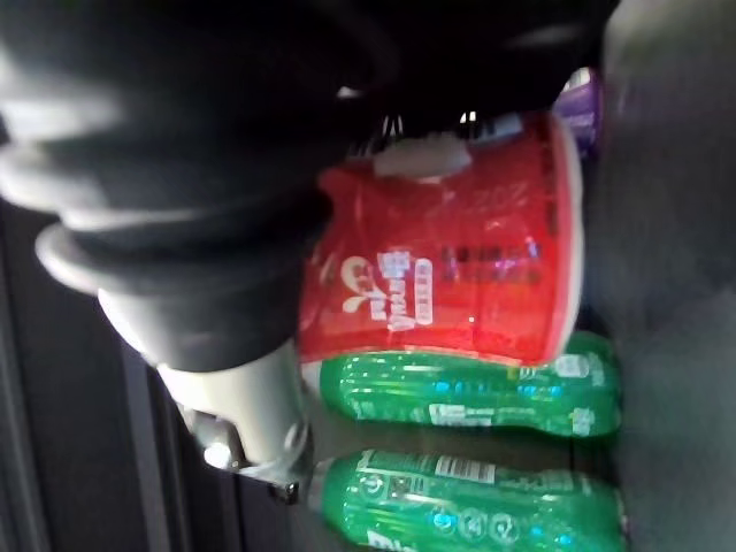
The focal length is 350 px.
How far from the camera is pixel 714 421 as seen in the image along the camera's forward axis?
0.298 ft

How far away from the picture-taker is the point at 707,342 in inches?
3.66

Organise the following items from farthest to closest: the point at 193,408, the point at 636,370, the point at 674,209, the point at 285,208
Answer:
1. the point at 636,370
2. the point at 674,209
3. the point at 193,408
4. the point at 285,208

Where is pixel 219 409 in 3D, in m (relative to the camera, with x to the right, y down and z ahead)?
(-0.032, 0.028, 0.080)

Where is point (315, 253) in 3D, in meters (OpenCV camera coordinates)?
(-0.011, -0.009, 0.089)

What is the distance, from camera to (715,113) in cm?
8.3

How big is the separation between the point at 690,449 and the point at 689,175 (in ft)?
0.27

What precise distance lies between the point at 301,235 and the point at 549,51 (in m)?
0.08

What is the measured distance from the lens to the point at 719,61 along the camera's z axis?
8.1 cm

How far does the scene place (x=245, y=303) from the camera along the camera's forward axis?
0.208ft

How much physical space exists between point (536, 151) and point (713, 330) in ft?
0.23

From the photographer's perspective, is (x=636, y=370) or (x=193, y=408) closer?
(x=193, y=408)

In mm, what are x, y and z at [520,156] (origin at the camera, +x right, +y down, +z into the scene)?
(37, -30, 79)

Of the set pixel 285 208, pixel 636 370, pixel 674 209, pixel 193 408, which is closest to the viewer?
pixel 285 208

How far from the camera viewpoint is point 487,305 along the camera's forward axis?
0.09 meters

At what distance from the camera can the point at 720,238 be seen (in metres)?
0.09

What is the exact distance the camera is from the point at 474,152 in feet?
0.28

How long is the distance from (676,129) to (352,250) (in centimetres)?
10.6

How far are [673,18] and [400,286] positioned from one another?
11.5 cm

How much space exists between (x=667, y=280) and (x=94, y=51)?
153 millimetres

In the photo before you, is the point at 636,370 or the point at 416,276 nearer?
the point at 416,276

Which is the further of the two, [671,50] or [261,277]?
[671,50]

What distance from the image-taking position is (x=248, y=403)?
8.0cm
